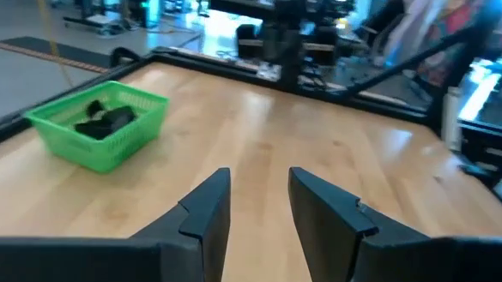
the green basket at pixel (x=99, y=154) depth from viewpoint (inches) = 12.5
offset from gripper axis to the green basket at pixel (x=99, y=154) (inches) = left by 6.5 and down by 2.9
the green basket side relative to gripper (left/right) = left
